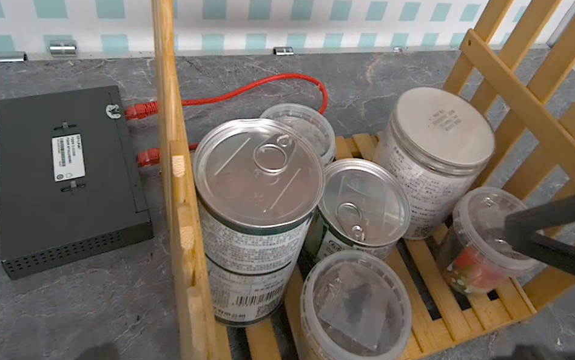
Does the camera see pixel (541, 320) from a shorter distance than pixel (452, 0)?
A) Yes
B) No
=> A
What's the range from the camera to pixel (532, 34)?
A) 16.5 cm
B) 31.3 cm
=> B
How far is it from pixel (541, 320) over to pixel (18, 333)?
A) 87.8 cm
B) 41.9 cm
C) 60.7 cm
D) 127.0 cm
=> B
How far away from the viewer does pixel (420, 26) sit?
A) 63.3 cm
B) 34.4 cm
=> A
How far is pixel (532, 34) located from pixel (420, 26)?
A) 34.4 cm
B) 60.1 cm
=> A
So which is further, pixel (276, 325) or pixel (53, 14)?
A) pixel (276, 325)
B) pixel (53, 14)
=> B
